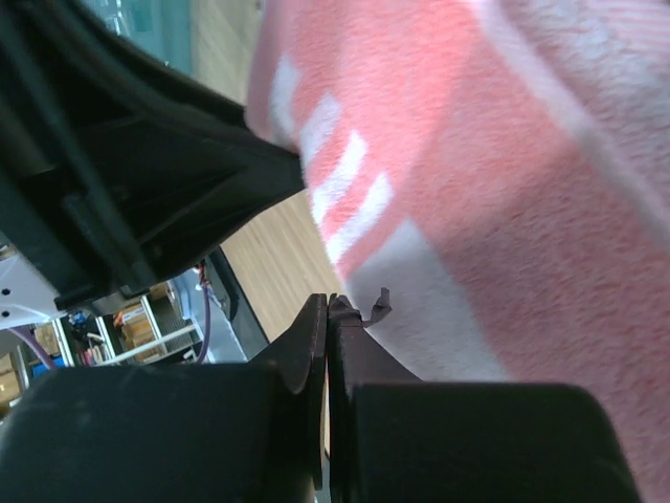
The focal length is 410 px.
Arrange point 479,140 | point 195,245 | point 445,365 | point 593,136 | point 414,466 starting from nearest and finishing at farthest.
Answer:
1. point 414,466
2. point 593,136
3. point 479,140
4. point 445,365
5. point 195,245

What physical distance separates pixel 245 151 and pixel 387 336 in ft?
0.27

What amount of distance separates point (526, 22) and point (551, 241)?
0.05m

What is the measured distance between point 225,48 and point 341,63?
12.3 cm

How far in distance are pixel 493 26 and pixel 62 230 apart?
0.12m

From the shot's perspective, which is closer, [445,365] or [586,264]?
[586,264]

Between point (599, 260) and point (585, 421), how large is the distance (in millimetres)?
64

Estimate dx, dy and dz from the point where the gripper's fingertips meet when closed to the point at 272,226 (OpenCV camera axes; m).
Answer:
(-0.037, -0.033, 0.106)

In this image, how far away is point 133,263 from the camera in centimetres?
13.4

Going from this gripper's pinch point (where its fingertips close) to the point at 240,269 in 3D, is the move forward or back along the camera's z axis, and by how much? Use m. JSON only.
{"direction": "forward", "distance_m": 0.224}

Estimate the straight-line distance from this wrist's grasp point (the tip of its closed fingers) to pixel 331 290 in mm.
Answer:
63

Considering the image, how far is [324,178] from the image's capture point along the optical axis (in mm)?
149

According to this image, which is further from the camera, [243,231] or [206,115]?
[243,231]

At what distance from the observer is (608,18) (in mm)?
69

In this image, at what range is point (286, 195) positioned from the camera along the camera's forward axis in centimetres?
17.5

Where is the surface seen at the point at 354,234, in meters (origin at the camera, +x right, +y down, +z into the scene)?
(0.006, -0.006, 0.143)

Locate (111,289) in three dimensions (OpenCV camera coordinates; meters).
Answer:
(-0.073, 0.013, 0.132)

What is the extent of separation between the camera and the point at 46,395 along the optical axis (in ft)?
0.11

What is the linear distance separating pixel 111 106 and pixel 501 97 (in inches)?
3.80

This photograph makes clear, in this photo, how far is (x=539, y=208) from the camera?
0.09 metres

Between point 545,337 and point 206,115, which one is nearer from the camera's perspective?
point 545,337

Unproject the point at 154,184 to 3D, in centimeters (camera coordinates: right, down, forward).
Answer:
(-6.0, -2.2, 13.5)

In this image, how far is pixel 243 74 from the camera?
0.691 feet

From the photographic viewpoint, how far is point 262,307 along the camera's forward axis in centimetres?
35.4

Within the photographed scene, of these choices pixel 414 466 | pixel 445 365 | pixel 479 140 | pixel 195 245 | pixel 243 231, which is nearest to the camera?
pixel 414 466

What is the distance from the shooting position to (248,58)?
19.7cm

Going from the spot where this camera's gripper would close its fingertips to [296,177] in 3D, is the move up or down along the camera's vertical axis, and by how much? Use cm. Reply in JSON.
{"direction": "up", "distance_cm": 4.8}
